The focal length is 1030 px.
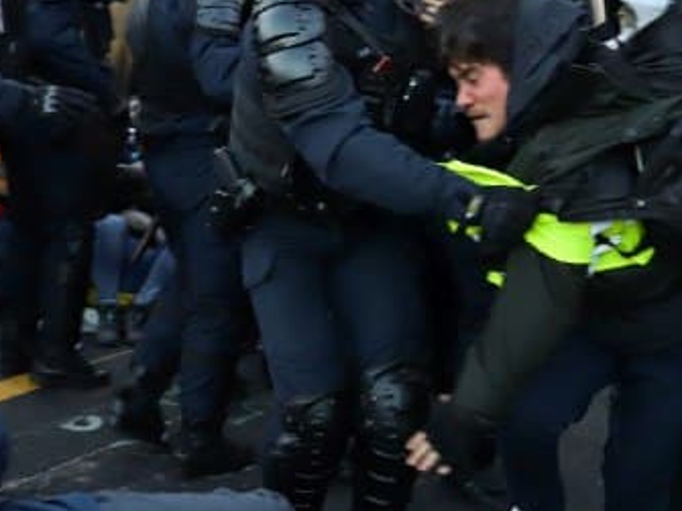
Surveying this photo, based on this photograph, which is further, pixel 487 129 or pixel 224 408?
pixel 224 408

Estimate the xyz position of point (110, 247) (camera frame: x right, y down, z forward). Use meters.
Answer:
(-1.25, -0.05, 5.76)

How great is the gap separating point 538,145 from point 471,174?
21 cm

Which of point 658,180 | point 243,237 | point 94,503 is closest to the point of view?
point 658,180

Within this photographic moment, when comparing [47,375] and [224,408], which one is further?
[47,375]

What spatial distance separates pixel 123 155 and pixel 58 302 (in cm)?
149

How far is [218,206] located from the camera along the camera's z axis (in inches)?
119

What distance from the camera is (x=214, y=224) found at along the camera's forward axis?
9.95 feet

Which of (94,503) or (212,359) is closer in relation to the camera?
(94,503)

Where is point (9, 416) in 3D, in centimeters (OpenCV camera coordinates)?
(-137, 66, 445)

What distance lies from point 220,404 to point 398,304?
1.18m

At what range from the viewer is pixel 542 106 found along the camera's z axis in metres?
2.31

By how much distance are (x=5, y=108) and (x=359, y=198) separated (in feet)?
4.96

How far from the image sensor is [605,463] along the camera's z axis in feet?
8.91

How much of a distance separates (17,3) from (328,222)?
250 cm

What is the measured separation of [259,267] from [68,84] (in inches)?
85.1

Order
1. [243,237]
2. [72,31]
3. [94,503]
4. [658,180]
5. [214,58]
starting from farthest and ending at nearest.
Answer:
[72,31], [214,58], [243,237], [94,503], [658,180]

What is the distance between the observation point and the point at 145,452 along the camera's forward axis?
4056 millimetres

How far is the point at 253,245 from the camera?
2983 mm

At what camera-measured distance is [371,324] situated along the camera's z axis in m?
2.83

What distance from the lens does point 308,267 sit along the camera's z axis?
9.57 feet

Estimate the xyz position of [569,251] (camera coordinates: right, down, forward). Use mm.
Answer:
(499, -9, 2223)

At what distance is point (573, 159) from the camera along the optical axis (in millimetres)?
2204
